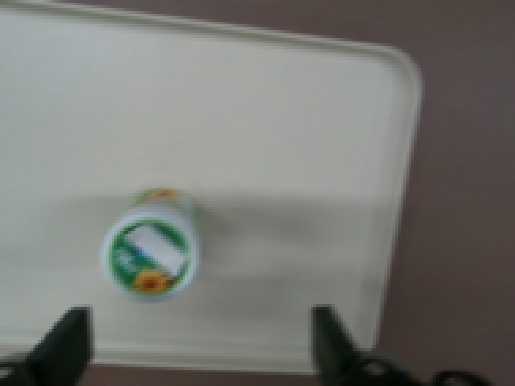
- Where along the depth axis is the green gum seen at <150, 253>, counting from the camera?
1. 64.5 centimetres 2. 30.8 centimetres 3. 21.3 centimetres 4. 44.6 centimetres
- 3
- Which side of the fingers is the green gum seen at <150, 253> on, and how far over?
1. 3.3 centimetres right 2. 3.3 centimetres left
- 2
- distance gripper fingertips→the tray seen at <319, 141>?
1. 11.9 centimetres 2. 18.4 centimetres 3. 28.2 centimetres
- 2
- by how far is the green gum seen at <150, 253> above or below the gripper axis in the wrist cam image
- 0.4 centimetres up.
